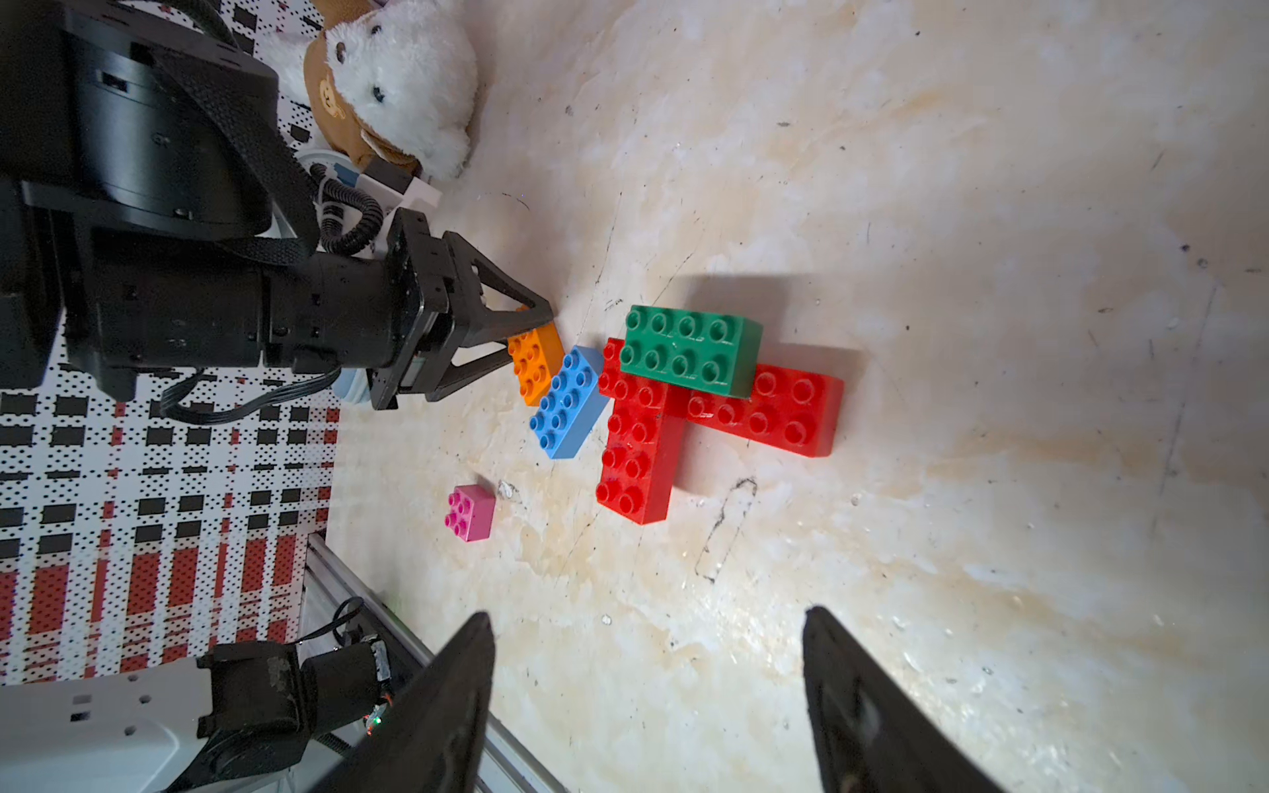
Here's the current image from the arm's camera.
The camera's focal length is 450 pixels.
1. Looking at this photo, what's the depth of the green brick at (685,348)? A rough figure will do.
Its depth is about 20 cm.
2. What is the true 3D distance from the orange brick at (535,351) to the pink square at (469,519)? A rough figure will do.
Approximately 14 cm.
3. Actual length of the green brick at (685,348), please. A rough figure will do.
About 6 cm.
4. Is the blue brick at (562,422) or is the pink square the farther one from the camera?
The pink square, I'd say.
